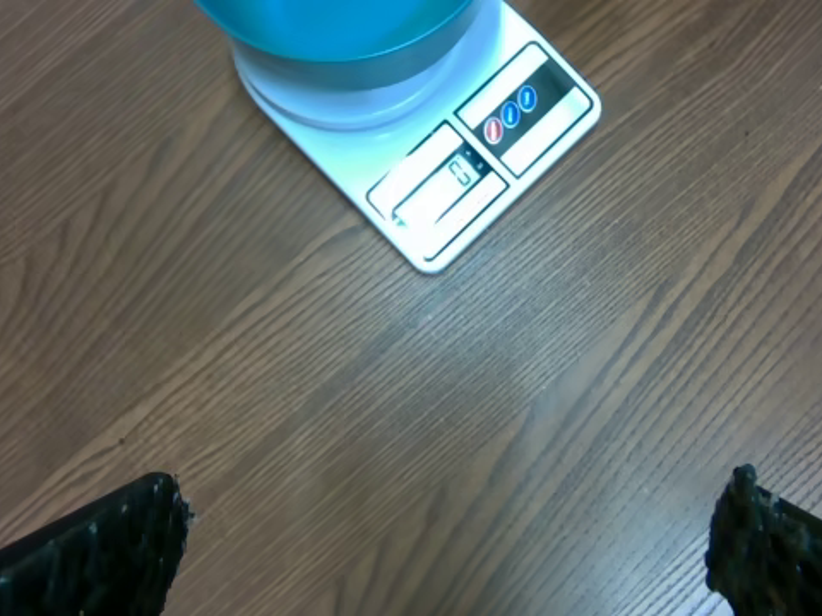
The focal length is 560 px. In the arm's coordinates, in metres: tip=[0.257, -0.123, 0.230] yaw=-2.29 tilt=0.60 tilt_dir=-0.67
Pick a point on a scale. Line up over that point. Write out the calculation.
Scale: pixel (432, 146)
Going straight down, the gripper lands at: (467, 423)
Offset right in the picture: about -0.021 m
Offset up in the picture: about 0.162 m
Picture right, in the arm's axes = (cos(yaw), sin(yaw)) = (cos(-2.29), sin(-2.29)) = (-0.659, -0.752)
Picture up, in the arm's axes = (-sin(yaw), cos(yaw)) = (0.752, -0.659)
Move = offset right * picture right + offset up * picture up = -0.021 * (-0.659, -0.752) + 0.162 * (0.752, -0.659) = (0.136, -0.091) m
Target = tip + move = (0.257, -0.123) + (0.136, -0.091) = (0.393, -0.214) m
Distance to move = sqrt(0.136^2 + (-0.091)^2) = 0.164 m
Lined up before the move (within 0.02 m)? 0.164 >= 0.02, so no
